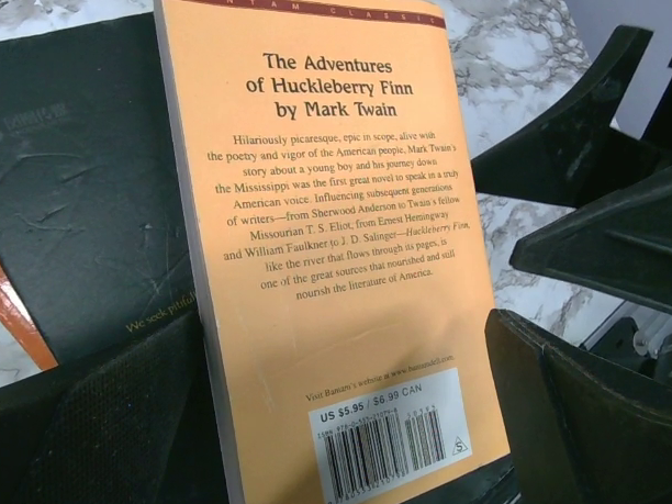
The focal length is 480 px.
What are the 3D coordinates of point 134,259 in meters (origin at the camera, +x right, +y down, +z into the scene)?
(-0.063, 0.002, 0.154)

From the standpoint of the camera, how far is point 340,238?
15.5 centimetres

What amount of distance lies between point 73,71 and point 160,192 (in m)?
0.045

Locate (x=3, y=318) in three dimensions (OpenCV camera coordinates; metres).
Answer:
(-0.114, 0.023, 0.170)

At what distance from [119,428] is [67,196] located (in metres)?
0.082

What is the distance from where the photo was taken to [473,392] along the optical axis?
0.167 meters

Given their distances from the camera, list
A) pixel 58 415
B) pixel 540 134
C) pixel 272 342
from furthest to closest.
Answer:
1. pixel 540 134
2. pixel 272 342
3. pixel 58 415

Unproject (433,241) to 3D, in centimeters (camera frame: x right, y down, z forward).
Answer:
(3.5, -0.4, 16.9)

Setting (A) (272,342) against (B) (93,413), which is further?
(A) (272,342)

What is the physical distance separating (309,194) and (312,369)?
0.054 meters

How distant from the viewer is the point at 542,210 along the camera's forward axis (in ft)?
1.720

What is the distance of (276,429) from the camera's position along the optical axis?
13.7 cm

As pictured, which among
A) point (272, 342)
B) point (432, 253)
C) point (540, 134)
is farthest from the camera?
point (540, 134)

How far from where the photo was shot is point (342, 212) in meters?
0.156

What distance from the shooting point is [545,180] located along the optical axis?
265mm

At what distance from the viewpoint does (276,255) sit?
145 mm

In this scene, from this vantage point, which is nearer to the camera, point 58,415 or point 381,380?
point 58,415

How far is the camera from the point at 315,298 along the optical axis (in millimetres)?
148

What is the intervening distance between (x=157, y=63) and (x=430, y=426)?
0.500 feet

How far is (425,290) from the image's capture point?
0.542 feet

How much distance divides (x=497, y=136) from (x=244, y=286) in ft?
1.463

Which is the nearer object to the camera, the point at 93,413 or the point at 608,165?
the point at 93,413

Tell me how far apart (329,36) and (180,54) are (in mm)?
51
